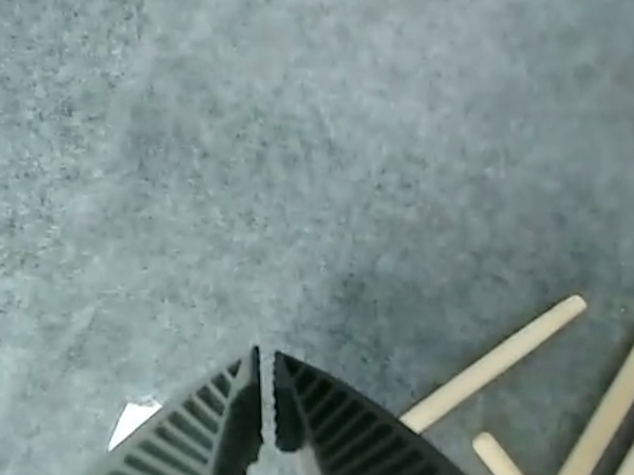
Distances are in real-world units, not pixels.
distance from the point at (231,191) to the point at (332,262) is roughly 1.2 inches
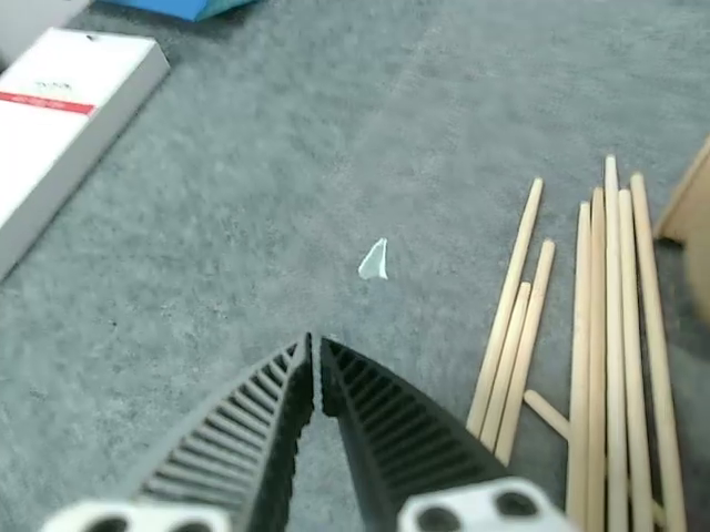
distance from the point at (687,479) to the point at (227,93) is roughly 12.1 inches
